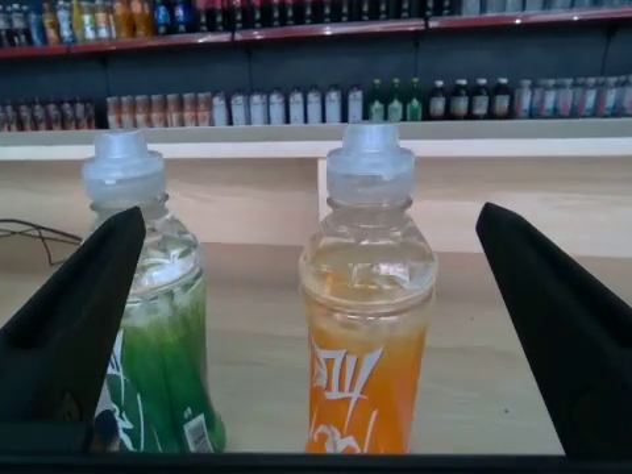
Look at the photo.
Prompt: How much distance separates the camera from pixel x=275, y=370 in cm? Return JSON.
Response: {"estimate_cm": 40}

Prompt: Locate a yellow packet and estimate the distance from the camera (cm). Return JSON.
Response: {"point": null, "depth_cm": null}

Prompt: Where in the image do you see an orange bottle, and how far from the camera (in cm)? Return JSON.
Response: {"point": [368, 316], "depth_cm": 18}

